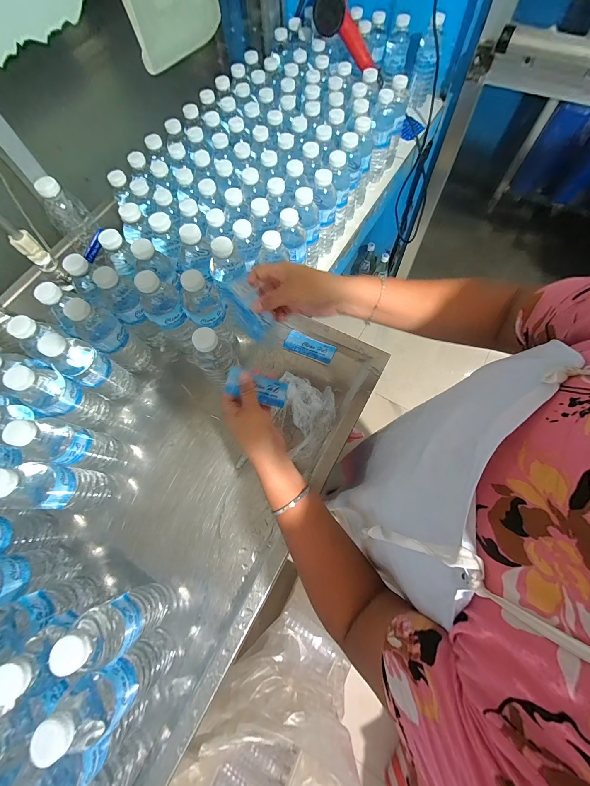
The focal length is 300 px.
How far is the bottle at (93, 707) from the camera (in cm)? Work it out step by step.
Edges: (164, 630), (38, 769)
Actual size ~ 21.0 cm
Size in pixels = sqrt((164 - 38)**2 + (769 - 630)**2) = 188 px
Depth = focal length * actual size / size in pixels = 300 * 21.0 / 188 = 33.5 cm
